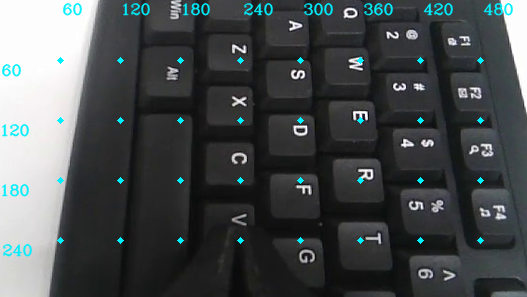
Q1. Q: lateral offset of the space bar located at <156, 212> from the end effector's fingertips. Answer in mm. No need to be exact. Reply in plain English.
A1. Estimate: 23 mm to the left.

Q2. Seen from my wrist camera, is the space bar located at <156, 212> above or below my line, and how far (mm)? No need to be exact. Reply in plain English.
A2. Moving 12 mm up aligns it.

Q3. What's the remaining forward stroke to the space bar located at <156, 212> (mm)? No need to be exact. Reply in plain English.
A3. It's 17 mm.

